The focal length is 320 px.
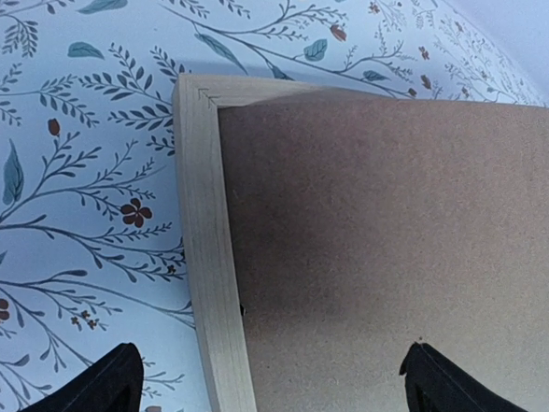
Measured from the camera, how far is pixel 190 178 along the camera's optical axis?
0.138 metres

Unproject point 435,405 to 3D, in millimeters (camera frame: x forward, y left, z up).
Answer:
(72, -47, -59)

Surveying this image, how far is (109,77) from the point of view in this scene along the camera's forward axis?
148mm

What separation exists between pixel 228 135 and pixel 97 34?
0.105 meters

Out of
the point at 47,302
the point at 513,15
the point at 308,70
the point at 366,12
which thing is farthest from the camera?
the point at 513,15

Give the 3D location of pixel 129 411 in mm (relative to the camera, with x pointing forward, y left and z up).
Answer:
(80, 46, -66)

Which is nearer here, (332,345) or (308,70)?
(332,345)

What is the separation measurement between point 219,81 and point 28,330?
0.513 feet

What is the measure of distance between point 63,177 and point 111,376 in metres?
0.104

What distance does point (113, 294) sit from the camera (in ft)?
0.446

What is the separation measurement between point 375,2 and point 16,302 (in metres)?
0.365

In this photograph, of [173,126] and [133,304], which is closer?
[133,304]

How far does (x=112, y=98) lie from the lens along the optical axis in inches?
5.83

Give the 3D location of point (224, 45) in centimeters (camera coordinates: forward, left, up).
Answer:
(18.1, 3.1, 10.1)

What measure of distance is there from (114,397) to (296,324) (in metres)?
0.092

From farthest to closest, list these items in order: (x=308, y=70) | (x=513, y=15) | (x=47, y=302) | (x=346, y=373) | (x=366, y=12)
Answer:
(x=513, y=15) → (x=366, y=12) → (x=308, y=70) → (x=346, y=373) → (x=47, y=302)

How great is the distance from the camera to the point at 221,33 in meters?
0.182

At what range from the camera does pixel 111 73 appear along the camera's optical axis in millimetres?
149

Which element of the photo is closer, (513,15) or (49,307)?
(49,307)

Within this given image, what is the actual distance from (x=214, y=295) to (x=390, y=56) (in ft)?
0.808

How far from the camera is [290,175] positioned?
0.495 feet

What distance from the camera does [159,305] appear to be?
14.5 centimetres

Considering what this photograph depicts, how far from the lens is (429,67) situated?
0.910ft
